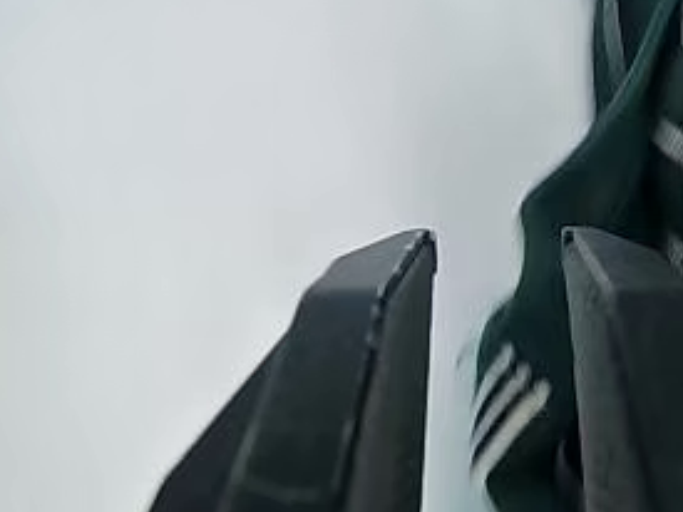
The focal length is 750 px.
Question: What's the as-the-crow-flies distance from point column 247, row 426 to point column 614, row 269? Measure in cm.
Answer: 4.1

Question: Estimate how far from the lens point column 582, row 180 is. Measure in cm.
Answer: 12.5

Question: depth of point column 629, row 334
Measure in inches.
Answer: 2.5

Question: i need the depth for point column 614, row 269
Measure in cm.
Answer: 7.8

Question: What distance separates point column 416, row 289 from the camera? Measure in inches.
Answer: 3.3

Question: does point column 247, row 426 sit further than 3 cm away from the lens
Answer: yes

